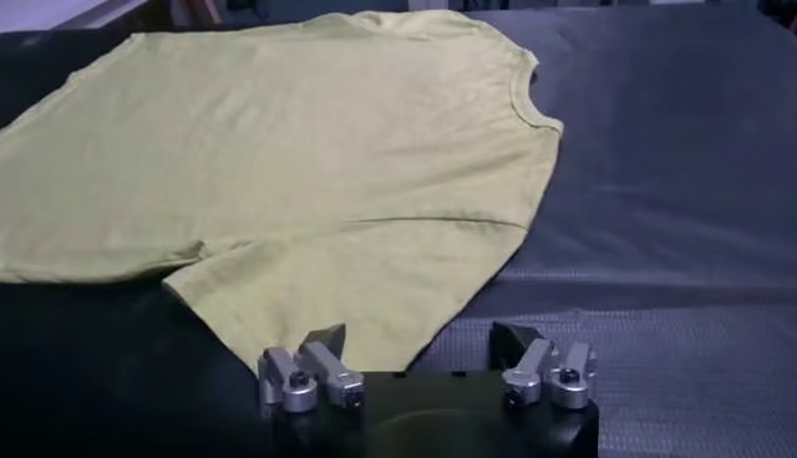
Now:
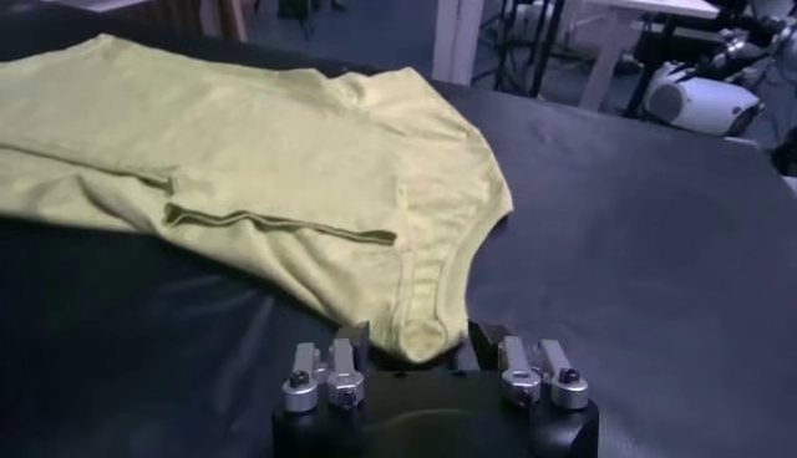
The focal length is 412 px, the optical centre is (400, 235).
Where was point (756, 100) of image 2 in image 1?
out of view
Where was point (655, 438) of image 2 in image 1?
[720, 219]
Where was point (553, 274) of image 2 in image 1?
[602, 134]
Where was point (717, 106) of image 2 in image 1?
out of view
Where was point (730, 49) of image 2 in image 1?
out of view
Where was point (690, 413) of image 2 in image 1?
[742, 199]
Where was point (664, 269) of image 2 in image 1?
[691, 110]
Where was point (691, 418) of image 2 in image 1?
[744, 202]
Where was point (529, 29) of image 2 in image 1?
out of view
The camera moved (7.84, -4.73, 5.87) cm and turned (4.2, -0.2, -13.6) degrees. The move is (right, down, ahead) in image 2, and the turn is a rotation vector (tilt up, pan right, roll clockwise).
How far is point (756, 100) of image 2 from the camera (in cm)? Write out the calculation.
Same point in image 1: out of view, so can't triangulate
Estimated depth ≈ 222.3 cm
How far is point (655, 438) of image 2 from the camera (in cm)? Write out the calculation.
Same point in image 1: (720, 219)
Lens distortion: small
Corrected for the turn = (720, 219) rotated by (-4.2, 0.2, 13.6) degrees = (716, 326)
Shift in y = 326 − 438 = -112 px
Pixels from centre = 326 − 235 = 91 px
Depth = (focal length × move down − pixels from centre × move ahead) / shift = (412 × (-4.73) − 91 × 5.87) / (-112) = (-1948.76 − 534.17) / (-112) = -2482.93 / (-112) = 22.2 cm
